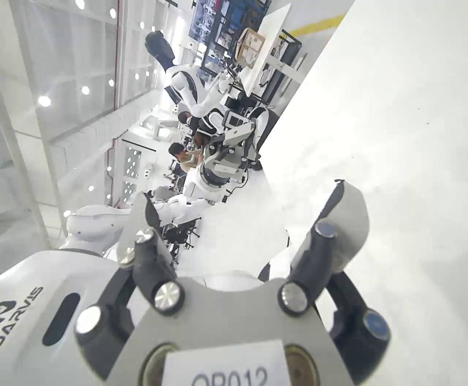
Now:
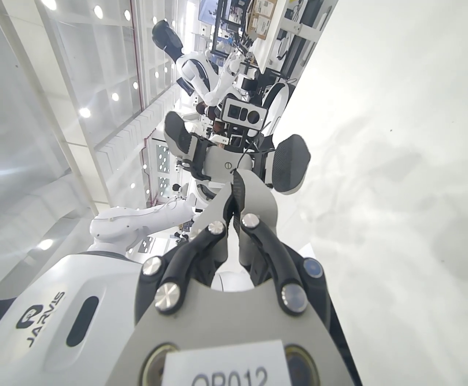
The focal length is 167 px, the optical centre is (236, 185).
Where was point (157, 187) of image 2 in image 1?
[120, 192]
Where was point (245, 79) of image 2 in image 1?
[229, 97]
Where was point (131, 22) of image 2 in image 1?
[116, 21]
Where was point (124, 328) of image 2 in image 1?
hidden
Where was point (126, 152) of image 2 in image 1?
[89, 150]
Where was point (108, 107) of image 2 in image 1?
[74, 99]
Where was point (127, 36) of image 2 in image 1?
[109, 33]
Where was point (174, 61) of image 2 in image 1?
[165, 69]
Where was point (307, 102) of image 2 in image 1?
[292, 127]
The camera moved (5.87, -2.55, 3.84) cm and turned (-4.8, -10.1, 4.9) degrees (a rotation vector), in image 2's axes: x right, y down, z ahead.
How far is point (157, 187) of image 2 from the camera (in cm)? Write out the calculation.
Same point in image 1: (120, 192)
Lens distortion: small
Corrected for the turn = (120, 192) rotated by (4.8, 10.1, -4.9) degrees = (160, 186)
Disparity in x = 160 − 157 = 3 px, too small to triangulate
Depth ≈ 582.2 cm
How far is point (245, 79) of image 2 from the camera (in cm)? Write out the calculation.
Same point in image 1: (229, 97)
Lens distortion: small
Corrected for the turn = (229, 97) rotated by (4.8, 10.1, -4.9) degrees = (250, 78)
Disparity in x = 250 − 245 = 5 px, too small to triangulate
Depth ≈ 260.0 cm
